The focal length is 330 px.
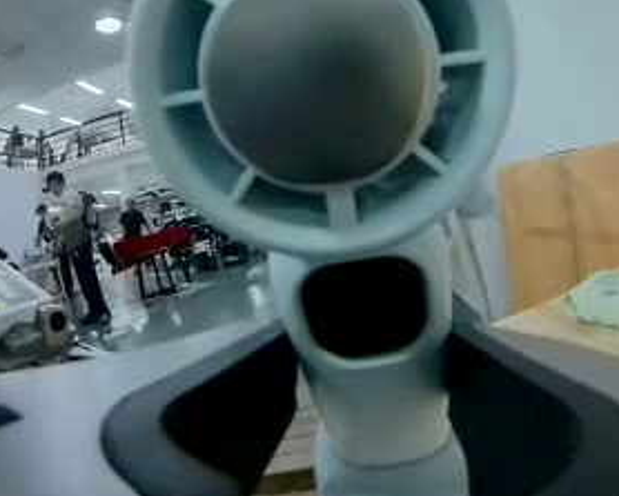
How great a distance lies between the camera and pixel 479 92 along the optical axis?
0.057 metres

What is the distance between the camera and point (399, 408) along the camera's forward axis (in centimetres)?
9.8

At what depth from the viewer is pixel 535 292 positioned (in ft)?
3.537

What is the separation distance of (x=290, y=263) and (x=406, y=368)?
0.042 m

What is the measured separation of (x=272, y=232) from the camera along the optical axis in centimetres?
6.9

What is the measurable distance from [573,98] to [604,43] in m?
0.210

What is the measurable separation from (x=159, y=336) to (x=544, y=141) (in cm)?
283.0

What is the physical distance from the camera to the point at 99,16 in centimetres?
475.2

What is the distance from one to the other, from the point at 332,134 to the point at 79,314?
4158mm

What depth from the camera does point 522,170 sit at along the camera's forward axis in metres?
1.003

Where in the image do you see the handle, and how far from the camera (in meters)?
(377, 408), 0.099 meters

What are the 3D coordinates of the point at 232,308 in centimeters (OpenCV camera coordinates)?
(-65.6, 51.8, 298.5)

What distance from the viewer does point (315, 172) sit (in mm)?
63

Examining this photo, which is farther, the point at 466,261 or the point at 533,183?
the point at 466,261

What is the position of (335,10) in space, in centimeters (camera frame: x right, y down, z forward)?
(0.3, -4.0, 4.9)

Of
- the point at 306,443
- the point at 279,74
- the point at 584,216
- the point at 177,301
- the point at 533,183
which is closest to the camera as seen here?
the point at 279,74

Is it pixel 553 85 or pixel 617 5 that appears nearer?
pixel 617 5

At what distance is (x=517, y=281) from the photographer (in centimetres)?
118.7
